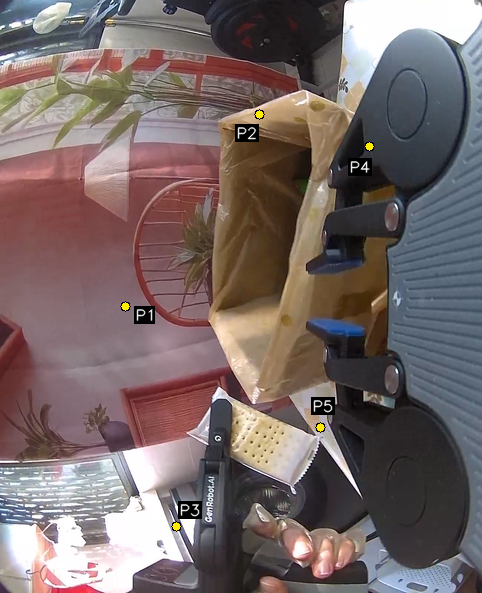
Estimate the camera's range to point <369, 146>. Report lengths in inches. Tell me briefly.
Measured from the camera, point <369, 146> is 2.4 in away.
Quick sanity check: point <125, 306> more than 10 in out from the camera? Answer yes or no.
yes
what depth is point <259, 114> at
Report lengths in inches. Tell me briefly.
From where the picture was taken, point <259, 114> is about 8.7 in away.
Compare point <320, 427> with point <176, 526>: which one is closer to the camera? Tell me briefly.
Checking point <320, 427> against point <176, 526>, the one with less depth is point <320, 427>.
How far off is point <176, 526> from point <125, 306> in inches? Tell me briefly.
Point <176, 526> lies at a distance from point <125, 306> of about 38.7 in.
